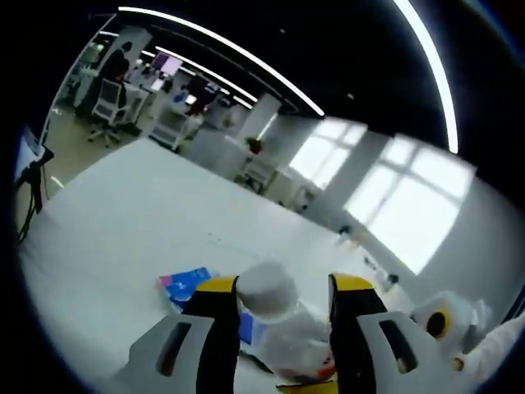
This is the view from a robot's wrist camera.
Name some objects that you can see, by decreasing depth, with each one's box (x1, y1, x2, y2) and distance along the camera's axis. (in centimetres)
1. green potted plant: [245, 137, 262, 154], 336.9 cm
2. white office chair: [236, 155, 276, 195], 321.5 cm
3. computer monitor: [150, 79, 165, 91], 202.5 cm

